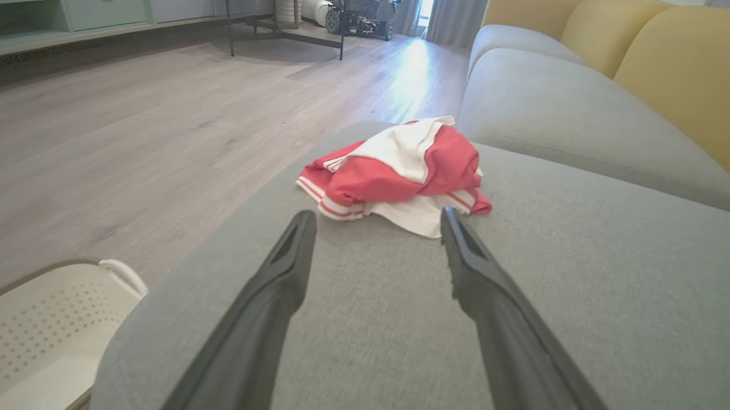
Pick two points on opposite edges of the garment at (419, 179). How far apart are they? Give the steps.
Physical size ≈ 15.1 cm
Edge pixels: (330, 218), (478, 154)
Size in the image = √((478 − 330)² + (218 − 154)²) = 161 px
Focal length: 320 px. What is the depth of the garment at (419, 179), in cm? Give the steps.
Depth = focal length × physical size ÷ size in the image = 320 × 15.1 ÷ 161 = 30.0 cm
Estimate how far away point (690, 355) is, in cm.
22.0
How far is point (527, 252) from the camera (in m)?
0.288
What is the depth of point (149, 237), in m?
0.712
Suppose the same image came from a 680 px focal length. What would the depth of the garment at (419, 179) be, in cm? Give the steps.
Depth = focal length × physical size ÷ size in the image = 680 × 15.1 ÷ 161 = 63.8 cm
